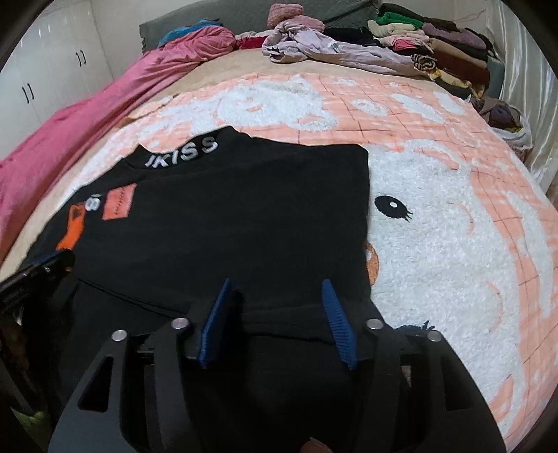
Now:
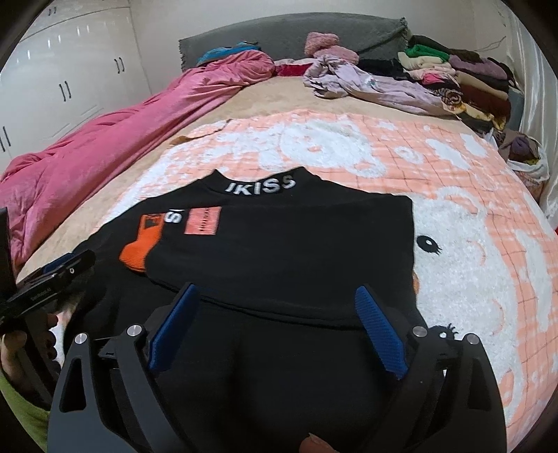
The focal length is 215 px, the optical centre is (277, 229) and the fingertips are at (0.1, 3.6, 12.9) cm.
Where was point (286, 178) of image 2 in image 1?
[206, 141]
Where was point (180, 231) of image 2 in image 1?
[98, 218]
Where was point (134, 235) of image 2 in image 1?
[65, 228]
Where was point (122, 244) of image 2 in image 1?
[56, 241]
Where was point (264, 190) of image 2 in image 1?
[181, 158]
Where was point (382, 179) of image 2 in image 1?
[331, 132]
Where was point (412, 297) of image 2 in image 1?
[363, 286]
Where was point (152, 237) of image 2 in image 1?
[77, 228]
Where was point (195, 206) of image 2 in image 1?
[114, 187]
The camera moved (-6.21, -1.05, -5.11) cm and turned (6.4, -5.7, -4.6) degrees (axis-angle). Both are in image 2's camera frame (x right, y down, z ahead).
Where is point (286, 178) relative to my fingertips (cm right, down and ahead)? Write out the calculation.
In image 1: (206, 141)
Lens distortion: too large to triangulate
Depth by eye: about 28.9 cm
Right of the camera = (x - centre x) * depth / focal length = (286 - 277) * 28.9 / 215 = 1.2 cm
Down from the camera = (y - centre y) * depth / focal length = (178 - 229) * 28.9 / 215 = -6.9 cm
From the fingertips = (right, down, depth) - fingertips = (1.2, -6.9, 28.9) - (0.1, 3.6, 12.9) = (1.1, -10.5, 16.0) cm
Between the fingers? no
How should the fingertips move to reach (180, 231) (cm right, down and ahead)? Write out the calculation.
In image 1: (98, 218)
Lens distortion: too large to triangulate
Depth by eye: about 25.6 cm
Right of the camera: about -12.5 cm
Down from the camera: about 0.3 cm
From the fingertips = (right, down, depth) - fingertips = (-12.5, 0.3, 25.6) - (0.1, 3.6, 12.9) = (-12.6, -3.3, 12.7) cm
Between the fingers? no
